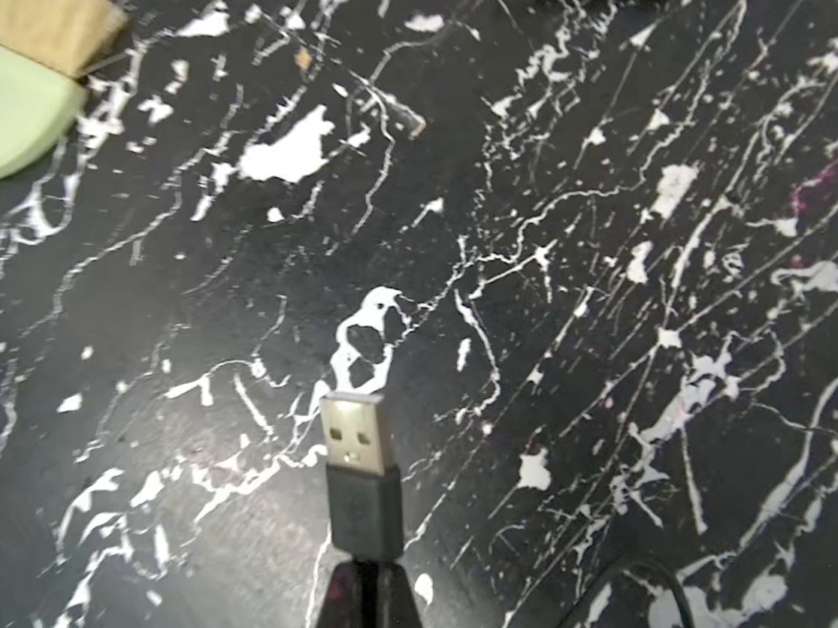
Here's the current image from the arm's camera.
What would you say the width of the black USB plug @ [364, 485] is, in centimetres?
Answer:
1.3 cm
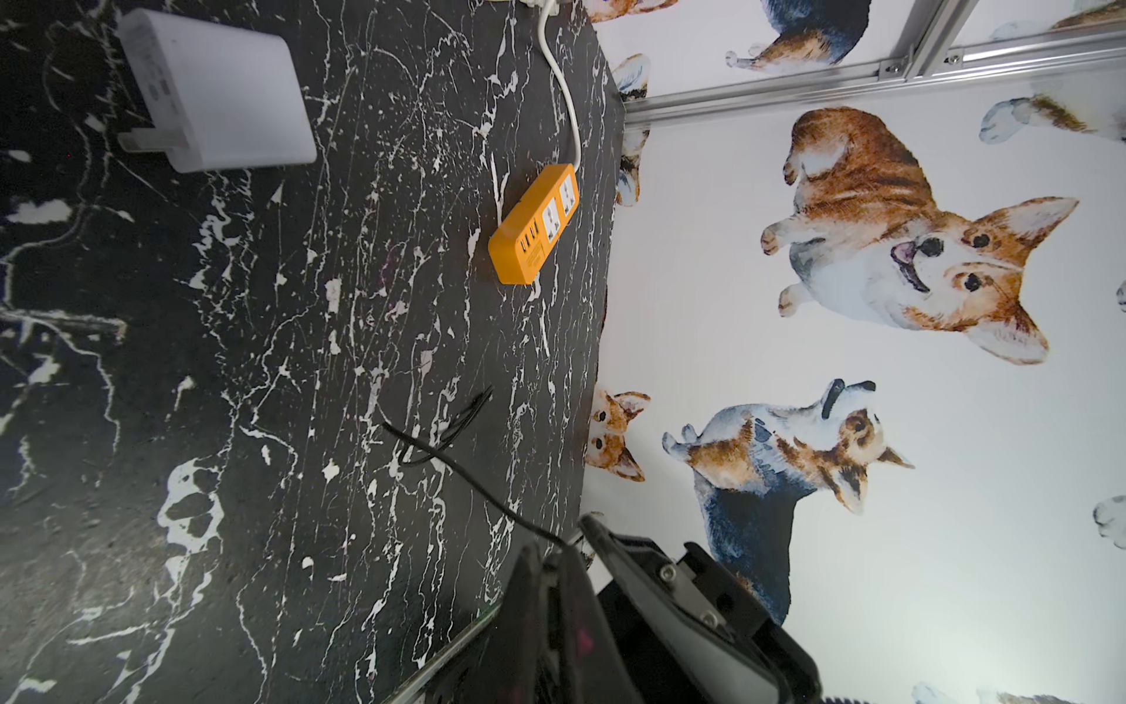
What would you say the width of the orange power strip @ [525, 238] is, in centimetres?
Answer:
5.7 cm
